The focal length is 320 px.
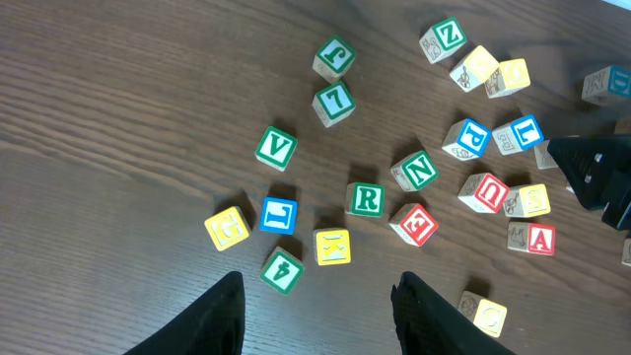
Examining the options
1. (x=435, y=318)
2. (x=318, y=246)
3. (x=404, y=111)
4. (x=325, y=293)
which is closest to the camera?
(x=435, y=318)

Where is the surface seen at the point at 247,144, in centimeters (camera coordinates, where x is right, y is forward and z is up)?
(-7.0, 31.9, 3.3)

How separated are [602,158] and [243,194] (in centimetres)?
31.4

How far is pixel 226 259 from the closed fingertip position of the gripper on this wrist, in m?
0.234

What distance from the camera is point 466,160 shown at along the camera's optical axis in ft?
1.139

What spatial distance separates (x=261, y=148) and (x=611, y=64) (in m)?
0.428

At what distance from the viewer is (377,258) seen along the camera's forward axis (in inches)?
12.83

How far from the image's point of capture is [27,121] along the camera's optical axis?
29.5 centimetres

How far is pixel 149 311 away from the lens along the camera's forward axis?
0.295 metres

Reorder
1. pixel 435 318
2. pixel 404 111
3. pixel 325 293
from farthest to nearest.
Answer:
pixel 404 111, pixel 325 293, pixel 435 318

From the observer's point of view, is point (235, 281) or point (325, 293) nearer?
point (235, 281)

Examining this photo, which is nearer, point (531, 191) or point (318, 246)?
point (318, 246)

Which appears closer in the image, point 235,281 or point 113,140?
point 235,281

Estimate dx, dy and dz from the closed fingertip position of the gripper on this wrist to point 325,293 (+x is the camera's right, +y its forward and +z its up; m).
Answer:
(0.009, 0.221, -0.081)

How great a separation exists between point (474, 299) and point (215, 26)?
0.378 meters

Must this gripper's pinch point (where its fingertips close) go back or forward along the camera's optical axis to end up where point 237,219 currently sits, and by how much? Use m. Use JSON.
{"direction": "forward", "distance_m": 0.188}

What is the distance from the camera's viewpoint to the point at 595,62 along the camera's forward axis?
37.9 cm

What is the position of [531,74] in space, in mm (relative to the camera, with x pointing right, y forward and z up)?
(247, 367, 120)

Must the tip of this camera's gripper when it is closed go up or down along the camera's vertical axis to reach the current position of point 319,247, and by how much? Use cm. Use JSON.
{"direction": "down", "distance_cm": 2.9}

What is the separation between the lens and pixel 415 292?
0.260ft

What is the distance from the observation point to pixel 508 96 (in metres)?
0.361

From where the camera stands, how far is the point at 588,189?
0.272m

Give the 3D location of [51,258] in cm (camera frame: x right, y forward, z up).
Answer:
(-24.2, 28.8, -7.4)

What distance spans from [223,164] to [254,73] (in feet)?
0.322

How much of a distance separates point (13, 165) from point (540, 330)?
0.551 m

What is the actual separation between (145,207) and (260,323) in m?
0.156

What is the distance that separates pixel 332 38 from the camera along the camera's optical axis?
1.012 feet
